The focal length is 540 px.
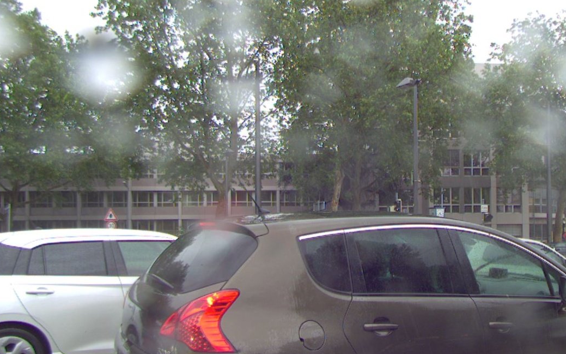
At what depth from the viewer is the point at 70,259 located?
5.44 metres

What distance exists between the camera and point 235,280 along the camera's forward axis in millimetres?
2684

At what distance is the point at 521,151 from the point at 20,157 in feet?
135

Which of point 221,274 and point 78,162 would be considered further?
point 78,162

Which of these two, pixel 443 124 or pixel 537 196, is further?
pixel 537 196

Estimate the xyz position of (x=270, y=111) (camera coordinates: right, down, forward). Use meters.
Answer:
(-0.89, -4.94, 43.36)

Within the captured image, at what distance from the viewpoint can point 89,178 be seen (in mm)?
56931

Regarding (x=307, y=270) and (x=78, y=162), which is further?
(x=78, y=162)

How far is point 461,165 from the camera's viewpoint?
2346 inches

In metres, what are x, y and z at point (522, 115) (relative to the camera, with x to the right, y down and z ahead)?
(19.93, -4.86, 43.88)

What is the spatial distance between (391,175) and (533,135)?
12.3m

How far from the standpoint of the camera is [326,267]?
9.38ft

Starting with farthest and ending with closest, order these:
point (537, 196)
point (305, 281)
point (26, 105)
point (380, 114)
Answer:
point (537, 196) → point (26, 105) → point (380, 114) → point (305, 281)

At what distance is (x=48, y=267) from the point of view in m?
5.34

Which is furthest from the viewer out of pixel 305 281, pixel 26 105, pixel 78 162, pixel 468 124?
pixel 78 162

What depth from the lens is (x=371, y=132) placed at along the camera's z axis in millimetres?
32078

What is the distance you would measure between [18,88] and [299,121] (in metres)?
23.6

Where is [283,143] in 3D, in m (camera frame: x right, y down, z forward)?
(0.10, -2.77, 46.99)

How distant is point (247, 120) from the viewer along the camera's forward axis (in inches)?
1637

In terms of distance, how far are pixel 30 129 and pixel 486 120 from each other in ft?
125

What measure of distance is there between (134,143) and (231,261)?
3663 centimetres

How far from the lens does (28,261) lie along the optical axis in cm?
524

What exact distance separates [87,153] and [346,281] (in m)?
58.6
